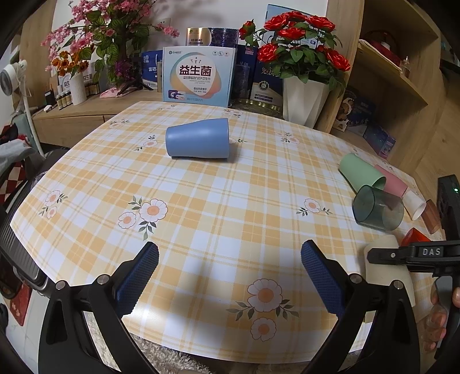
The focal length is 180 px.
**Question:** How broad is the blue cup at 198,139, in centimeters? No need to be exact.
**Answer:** About 6 centimeters.

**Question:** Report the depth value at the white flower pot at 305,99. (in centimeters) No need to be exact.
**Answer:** About 47 centimeters.

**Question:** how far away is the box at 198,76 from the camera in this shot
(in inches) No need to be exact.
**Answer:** About 21 inches.

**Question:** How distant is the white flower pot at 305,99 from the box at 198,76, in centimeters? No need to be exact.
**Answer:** About 38 centimeters.

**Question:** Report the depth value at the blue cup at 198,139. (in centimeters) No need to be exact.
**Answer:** About 27 centimeters.

